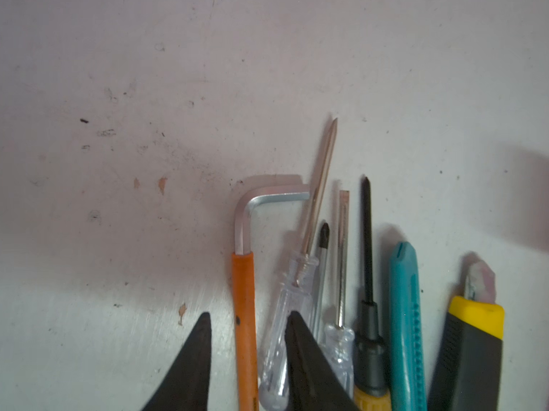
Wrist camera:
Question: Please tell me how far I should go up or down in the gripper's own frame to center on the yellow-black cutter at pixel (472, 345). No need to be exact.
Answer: down: 0.05 m

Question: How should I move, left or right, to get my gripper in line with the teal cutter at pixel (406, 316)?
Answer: right

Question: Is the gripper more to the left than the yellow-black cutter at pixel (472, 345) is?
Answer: yes

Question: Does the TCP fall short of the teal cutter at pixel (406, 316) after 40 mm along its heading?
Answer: no

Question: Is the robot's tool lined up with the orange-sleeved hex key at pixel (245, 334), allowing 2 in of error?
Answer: yes

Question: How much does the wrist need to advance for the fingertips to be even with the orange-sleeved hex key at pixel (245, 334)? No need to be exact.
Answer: approximately 0.02 m

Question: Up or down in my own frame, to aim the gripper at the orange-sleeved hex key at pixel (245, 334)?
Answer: down

